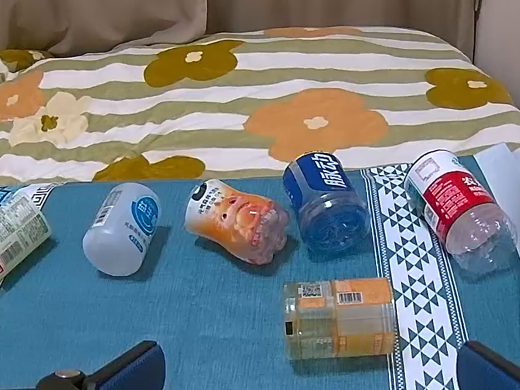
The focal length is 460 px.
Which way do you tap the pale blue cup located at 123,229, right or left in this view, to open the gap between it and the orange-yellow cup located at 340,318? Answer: left
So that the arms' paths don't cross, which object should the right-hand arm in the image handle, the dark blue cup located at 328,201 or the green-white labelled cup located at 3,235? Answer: the dark blue cup
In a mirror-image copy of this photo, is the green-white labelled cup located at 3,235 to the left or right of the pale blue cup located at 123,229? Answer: right
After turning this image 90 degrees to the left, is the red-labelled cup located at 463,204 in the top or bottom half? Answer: top
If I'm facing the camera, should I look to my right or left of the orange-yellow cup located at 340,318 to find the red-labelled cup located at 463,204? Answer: left
